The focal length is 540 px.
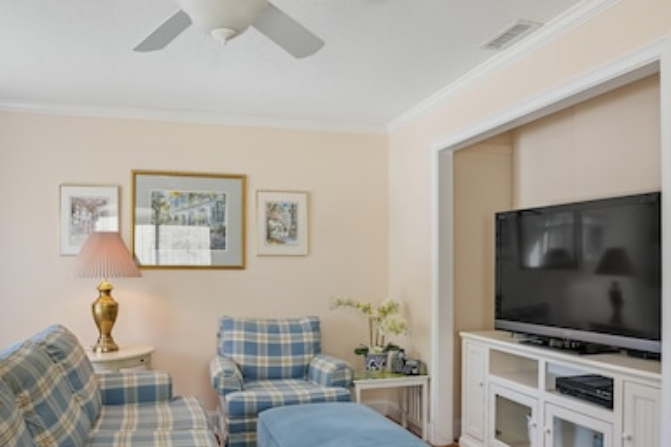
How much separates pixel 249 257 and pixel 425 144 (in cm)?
164

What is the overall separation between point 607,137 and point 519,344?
1.32 m

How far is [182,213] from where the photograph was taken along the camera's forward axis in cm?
420

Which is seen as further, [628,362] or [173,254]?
[173,254]

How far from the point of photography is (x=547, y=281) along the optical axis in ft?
10.0

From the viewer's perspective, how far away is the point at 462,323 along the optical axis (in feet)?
13.1

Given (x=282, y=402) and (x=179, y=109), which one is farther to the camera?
(x=179, y=109)

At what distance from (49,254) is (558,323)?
350 cm

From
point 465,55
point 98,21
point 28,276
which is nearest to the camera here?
point 98,21

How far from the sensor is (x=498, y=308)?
11.5 ft

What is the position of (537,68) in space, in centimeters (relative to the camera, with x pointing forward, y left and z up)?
(294, -106, 80)

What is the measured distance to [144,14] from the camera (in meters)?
2.65

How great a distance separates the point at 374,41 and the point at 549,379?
207cm

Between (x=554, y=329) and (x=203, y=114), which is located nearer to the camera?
(x=554, y=329)

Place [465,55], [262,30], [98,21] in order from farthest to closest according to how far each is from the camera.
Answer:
[465,55] → [98,21] → [262,30]

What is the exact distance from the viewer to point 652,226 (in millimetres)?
2442

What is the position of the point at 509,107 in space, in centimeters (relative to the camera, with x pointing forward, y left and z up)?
(312, -98, 64)

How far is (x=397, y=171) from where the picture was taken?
4.56 metres

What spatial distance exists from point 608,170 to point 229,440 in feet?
9.22

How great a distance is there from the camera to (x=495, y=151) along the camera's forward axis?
13.5 feet

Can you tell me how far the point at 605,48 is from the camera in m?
2.51

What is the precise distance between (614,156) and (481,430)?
190cm

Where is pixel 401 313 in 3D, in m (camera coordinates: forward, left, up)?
(4.39, -0.54, -0.75)
